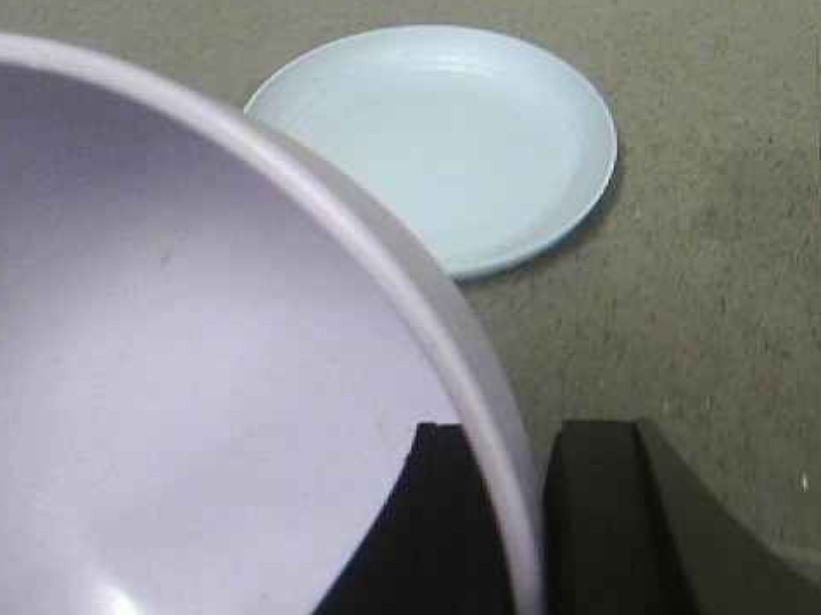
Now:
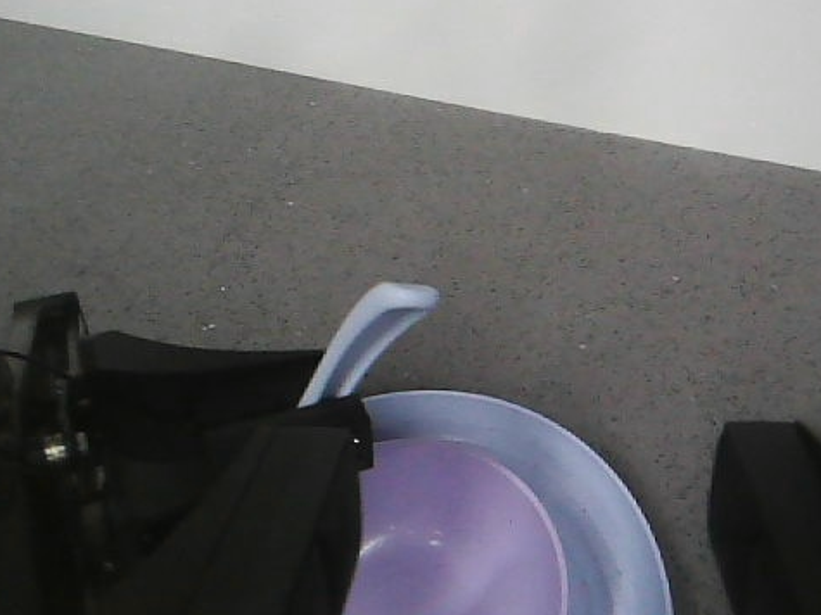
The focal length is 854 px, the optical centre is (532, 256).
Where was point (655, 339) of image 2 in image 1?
[577, 14]
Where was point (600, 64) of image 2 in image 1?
out of view
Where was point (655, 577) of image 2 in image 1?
[595, 113]
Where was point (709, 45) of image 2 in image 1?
out of view
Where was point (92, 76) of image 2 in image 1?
out of view
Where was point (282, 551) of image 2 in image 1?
on the gripper
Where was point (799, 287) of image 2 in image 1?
out of view
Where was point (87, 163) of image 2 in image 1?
out of view
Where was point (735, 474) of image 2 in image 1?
on the gripper
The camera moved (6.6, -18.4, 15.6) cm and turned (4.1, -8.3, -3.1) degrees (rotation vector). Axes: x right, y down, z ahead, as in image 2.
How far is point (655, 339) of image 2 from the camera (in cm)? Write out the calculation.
Match in image 1: (577, 14)
Lens distortion: small
Without the rotation = (577, 14) rotated by (-4.1, 8.3, 3.1) degrees = (713, 81)
Parallax in y = 81 - 339 = -258 px
Pixels from centre = 81 - 256 = -175 px
Depth = (focal length * move down - pixels from centre * move ahead) / parallax = (854 * (-18.4) - (-175) * 15.6) / (-258) = (-15713.6 - (-2730)) / (-258) = -12983.6 / (-258) = 50.3 cm
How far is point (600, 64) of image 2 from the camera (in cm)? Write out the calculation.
Match in image 1: out of view, so can't triangulate
Depth ≈ 62.9 cm
